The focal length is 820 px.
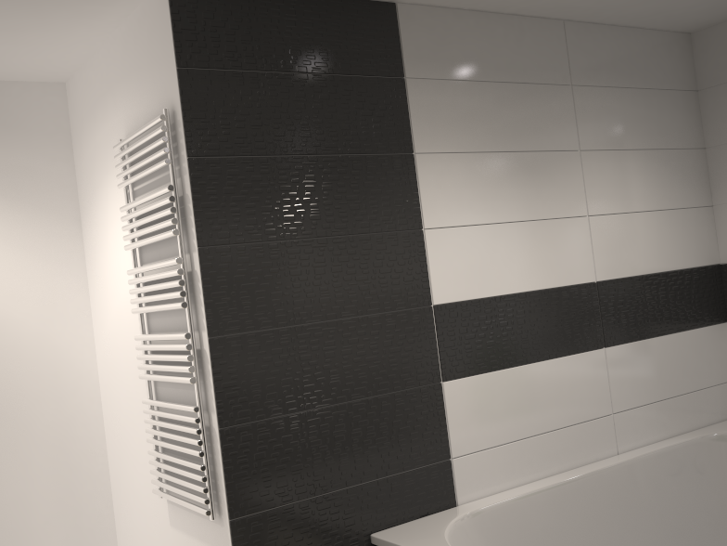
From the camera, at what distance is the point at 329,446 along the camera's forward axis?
2.72 metres

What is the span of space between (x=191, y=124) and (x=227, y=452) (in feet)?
3.33

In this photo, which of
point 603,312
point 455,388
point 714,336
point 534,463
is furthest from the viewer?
point 714,336

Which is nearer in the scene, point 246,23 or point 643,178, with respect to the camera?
point 246,23

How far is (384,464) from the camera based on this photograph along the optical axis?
2834 millimetres

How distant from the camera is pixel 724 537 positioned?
3.63 m

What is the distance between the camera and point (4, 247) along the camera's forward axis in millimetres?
3294

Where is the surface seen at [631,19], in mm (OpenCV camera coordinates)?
(1174, -1115, 3675)

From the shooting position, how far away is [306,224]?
2.73m

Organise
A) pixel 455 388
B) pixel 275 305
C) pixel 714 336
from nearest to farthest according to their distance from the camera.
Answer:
pixel 275 305
pixel 455 388
pixel 714 336

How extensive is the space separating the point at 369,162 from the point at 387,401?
84cm

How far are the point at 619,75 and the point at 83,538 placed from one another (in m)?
3.06

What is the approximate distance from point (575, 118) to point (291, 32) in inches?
54.6

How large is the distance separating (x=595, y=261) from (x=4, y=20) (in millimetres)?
2471

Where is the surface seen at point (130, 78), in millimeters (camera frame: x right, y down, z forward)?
(-818, -682, 2846)

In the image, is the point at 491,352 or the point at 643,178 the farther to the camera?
the point at 643,178

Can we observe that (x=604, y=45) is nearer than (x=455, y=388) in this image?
No

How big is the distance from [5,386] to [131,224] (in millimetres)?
996

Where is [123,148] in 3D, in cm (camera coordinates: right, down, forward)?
(-86, -45, 291)

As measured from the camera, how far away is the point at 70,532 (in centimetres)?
336

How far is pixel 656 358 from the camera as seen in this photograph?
371cm

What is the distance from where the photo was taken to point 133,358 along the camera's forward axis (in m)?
3.08

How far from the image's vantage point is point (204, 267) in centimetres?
251
